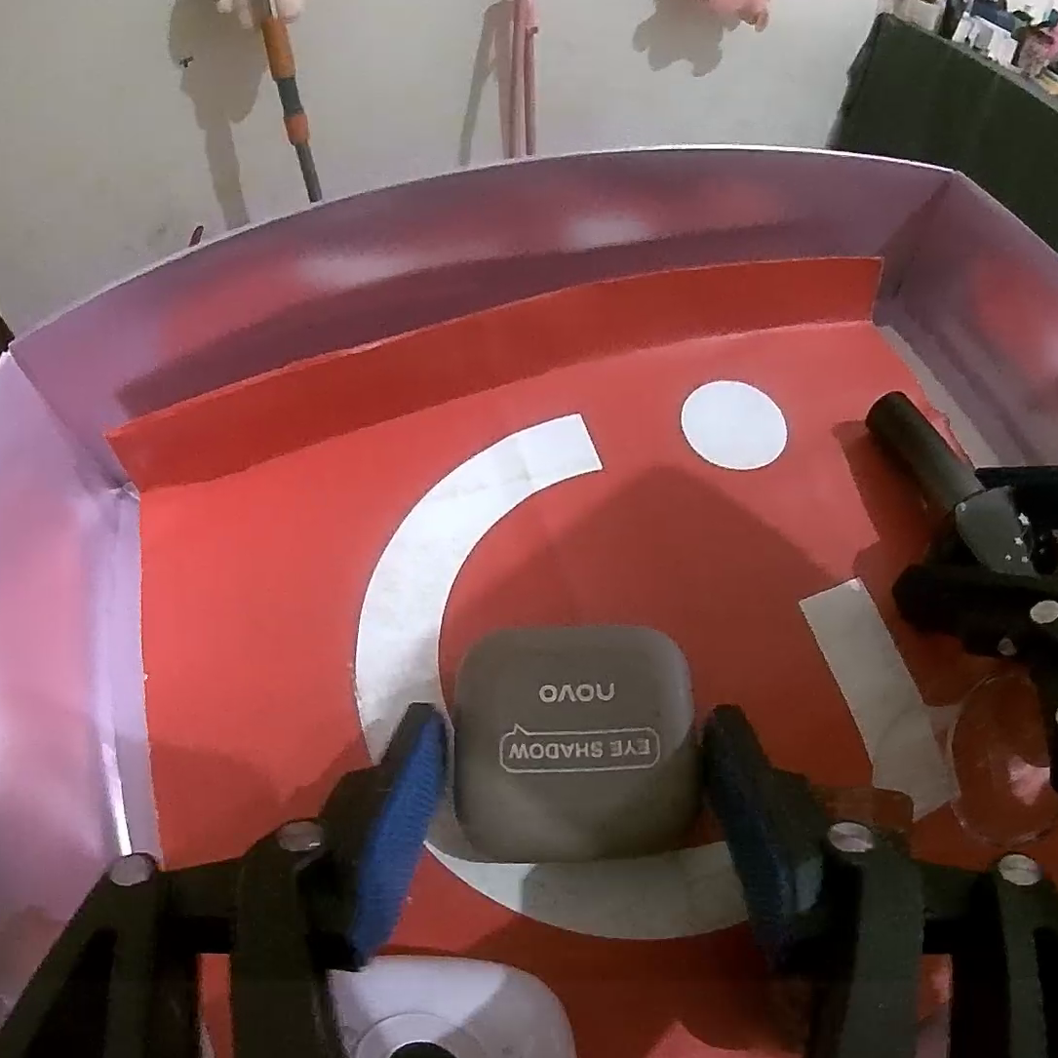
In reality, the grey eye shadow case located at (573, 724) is 1.8 inches wide.
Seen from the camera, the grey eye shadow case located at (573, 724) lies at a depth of 4.4 inches.
